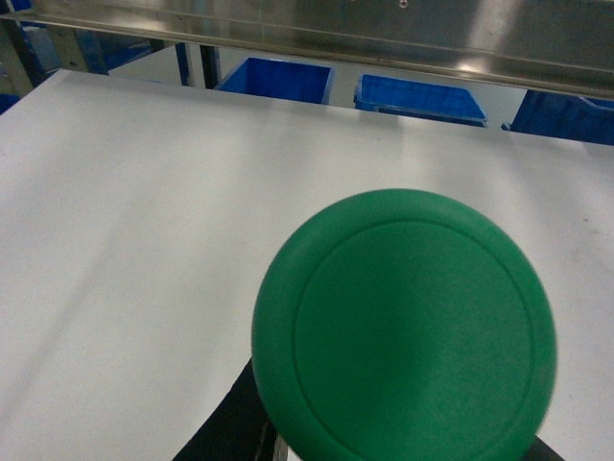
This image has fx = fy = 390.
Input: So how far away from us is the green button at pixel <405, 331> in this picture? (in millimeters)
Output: 65 millimeters
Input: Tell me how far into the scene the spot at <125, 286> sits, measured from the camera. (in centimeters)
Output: 32.8 centimeters
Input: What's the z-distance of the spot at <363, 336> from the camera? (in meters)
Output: 0.064 meters
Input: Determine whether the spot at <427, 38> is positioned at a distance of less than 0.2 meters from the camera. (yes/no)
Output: no
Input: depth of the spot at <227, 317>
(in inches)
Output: 12.5 inches
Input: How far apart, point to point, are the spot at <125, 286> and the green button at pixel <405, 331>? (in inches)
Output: 12.6 inches
